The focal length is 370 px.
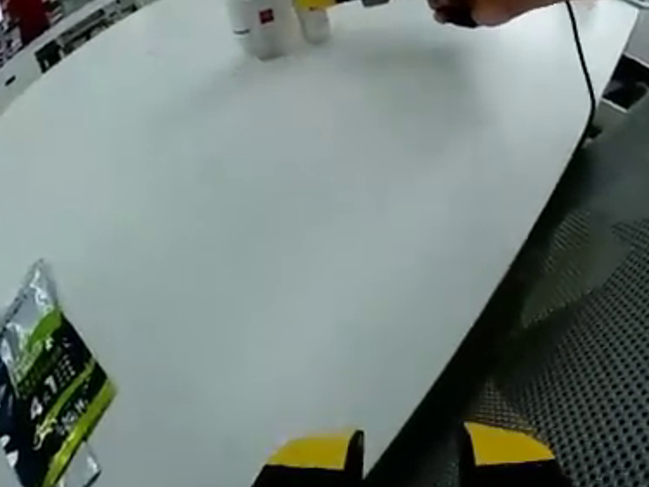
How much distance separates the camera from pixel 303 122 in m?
0.276

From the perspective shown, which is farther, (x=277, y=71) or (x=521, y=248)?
(x=277, y=71)

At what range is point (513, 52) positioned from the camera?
32.8cm

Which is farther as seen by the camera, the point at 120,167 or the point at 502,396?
the point at 120,167

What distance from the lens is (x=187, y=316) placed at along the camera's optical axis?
0.189 metres

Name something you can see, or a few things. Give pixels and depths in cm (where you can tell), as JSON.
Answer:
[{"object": "printed packet", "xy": [40, 387]}, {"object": "white table", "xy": [269, 188], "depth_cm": 23.7}]

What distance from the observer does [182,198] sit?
0.806 feet

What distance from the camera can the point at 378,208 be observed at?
0.212 m

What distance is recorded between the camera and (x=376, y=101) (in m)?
0.282

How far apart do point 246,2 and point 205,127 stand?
14.8 cm

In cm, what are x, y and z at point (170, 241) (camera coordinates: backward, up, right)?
(-22.3, 0.2, -10.1)

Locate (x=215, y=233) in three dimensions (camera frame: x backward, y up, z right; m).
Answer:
(-0.221, 0.007, -0.068)

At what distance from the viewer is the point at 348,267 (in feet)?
0.626

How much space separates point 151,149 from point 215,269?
161 mm

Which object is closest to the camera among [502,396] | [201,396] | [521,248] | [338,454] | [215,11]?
[338,454]

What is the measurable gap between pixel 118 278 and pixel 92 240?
5.6cm

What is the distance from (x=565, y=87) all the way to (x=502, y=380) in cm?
29.8

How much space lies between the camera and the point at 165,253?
0.218m
